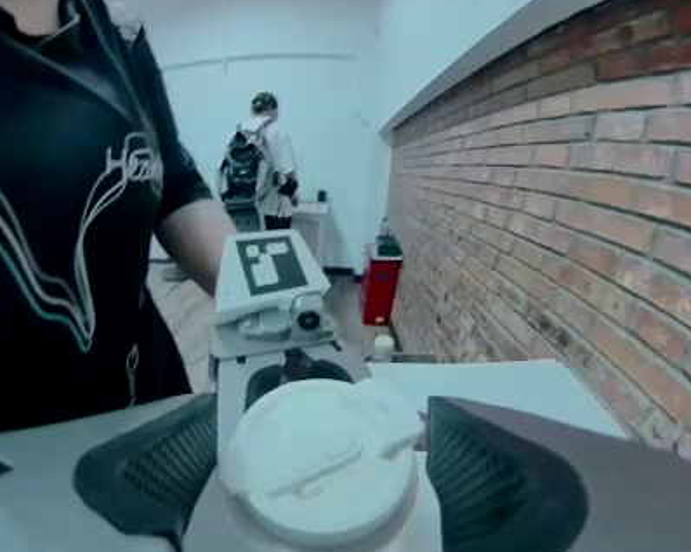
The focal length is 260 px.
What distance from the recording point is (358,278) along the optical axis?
2503mm

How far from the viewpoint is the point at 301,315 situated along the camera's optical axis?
0.620ft

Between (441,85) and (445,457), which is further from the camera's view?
(441,85)

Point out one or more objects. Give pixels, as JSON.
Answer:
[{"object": "lid", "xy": [315, 460]}]

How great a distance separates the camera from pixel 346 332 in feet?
5.73

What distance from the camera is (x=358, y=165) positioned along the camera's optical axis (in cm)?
219.4

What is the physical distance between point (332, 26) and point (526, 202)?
2.36 m

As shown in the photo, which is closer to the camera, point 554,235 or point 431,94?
point 554,235

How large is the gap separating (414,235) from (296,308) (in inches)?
53.47

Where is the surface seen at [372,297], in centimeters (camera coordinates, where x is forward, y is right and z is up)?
(175.4, 18.1, -14.6)

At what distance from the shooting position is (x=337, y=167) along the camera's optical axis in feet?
7.21

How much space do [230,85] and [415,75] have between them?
70.95 inches

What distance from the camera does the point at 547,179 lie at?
0.50 metres

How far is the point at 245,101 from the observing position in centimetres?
193.0

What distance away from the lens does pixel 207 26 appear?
5.259ft

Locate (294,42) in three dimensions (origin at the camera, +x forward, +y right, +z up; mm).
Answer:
(1763, -405, 2030)

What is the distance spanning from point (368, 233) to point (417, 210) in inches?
38.44

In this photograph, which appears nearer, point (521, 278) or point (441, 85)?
point (521, 278)
